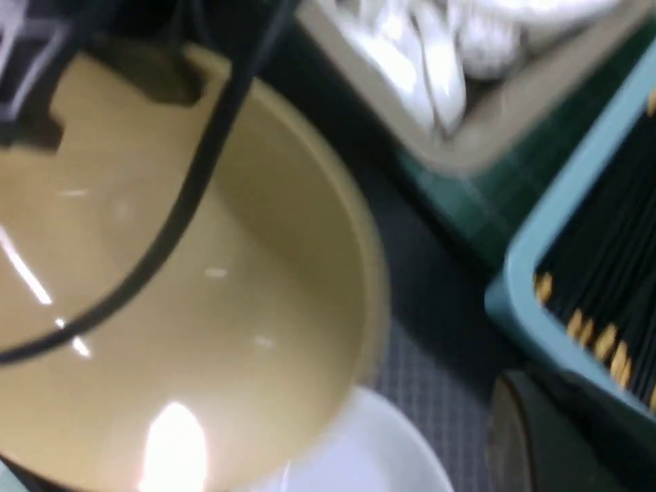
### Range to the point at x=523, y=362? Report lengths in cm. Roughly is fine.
43 cm

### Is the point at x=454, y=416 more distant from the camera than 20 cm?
yep

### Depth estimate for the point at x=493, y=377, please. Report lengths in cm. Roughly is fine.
42 cm

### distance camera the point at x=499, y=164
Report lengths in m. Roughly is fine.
0.45 m

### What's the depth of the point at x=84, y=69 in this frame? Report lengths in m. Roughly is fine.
0.23 m

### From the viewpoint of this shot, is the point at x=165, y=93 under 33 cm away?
yep

